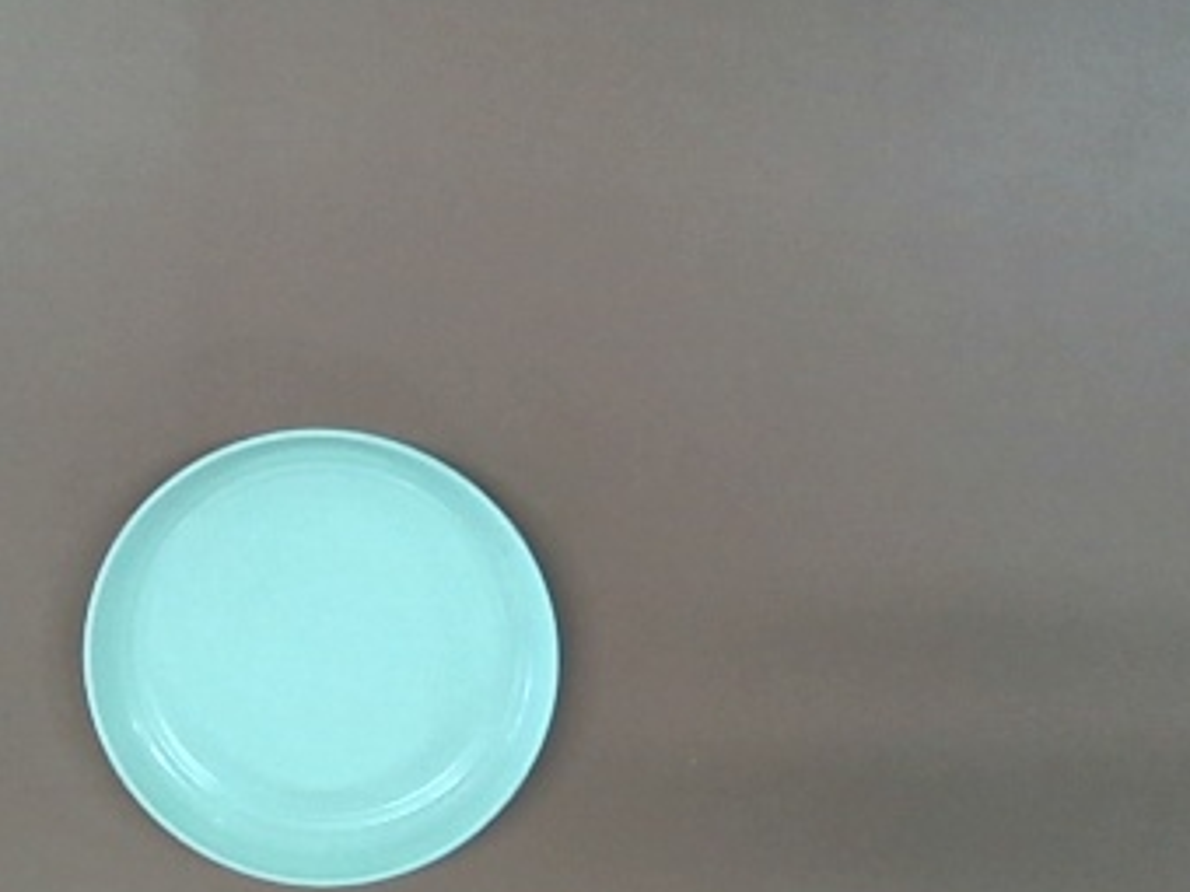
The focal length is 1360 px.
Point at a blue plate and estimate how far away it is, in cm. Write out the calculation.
Position in the image: (323, 638)
Edge pixels: (85, 657), (558, 657)
Size in pixels = 558 − 85 = 473 px
True size ≈ 19.8 cm
Distance = focal length × true size ÷ size in pixels = 1360 × 19.8 ÷ 473 = 56.9 cm
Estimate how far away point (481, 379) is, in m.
0.567
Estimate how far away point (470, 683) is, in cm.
58.3
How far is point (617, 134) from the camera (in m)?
0.550
